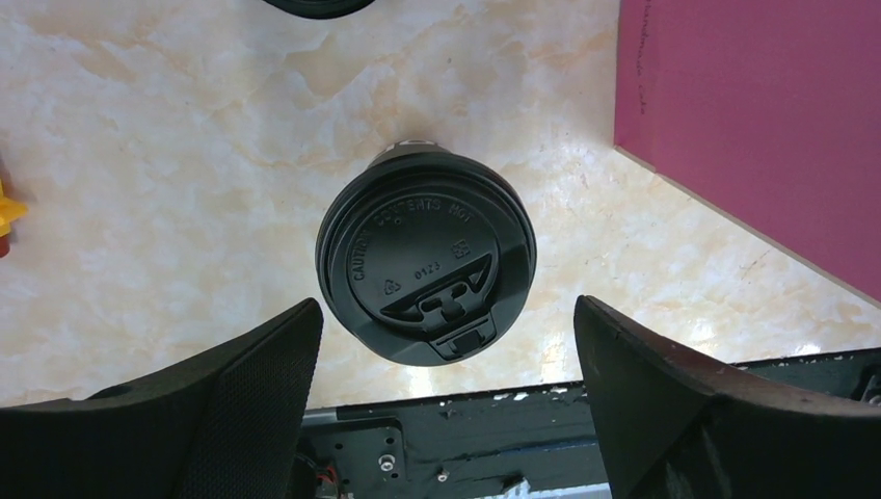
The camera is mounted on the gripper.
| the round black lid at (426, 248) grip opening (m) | 0.081 |
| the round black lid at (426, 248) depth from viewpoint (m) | 0.163 |
